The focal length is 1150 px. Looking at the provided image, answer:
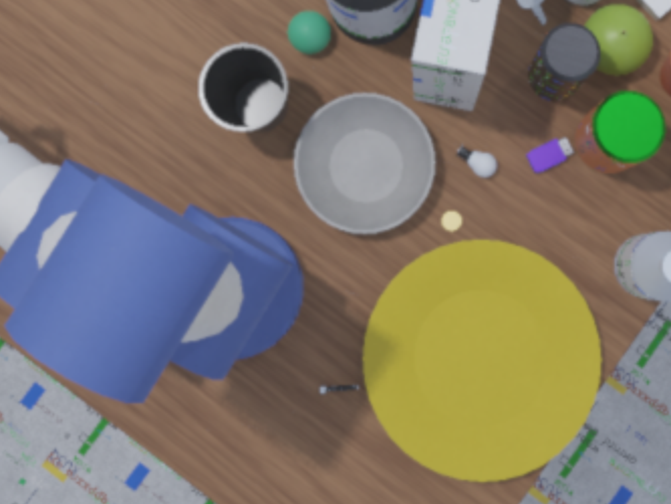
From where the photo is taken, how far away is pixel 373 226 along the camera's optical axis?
3.628 feet

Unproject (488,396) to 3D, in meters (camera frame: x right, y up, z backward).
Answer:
(0.149, -0.139, -1.124)

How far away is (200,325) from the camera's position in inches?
33.90

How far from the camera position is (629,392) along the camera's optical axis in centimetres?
194.4

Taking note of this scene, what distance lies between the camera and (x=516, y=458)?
3.640 feet

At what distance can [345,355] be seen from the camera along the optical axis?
113.9 centimetres

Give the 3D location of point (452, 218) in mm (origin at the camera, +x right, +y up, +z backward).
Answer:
(115, 33, -1130)

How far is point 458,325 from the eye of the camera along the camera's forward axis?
1127mm

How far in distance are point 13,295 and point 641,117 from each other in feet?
1.793

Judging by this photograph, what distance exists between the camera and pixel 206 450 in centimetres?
114.8

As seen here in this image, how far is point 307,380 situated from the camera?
1.142m

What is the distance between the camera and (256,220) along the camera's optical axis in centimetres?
114.7

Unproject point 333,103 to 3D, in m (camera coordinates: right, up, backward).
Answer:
(-0.002, 0.143, -1.104)
